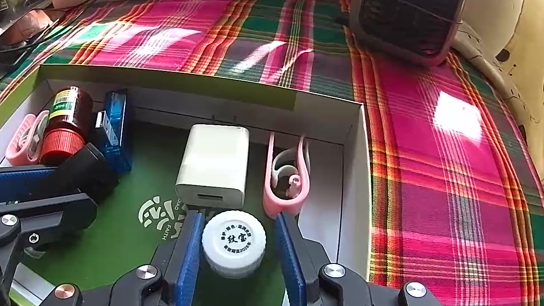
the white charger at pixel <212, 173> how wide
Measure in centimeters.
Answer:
About 3.1 cm
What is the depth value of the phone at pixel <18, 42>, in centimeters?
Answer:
About 25.7 cm
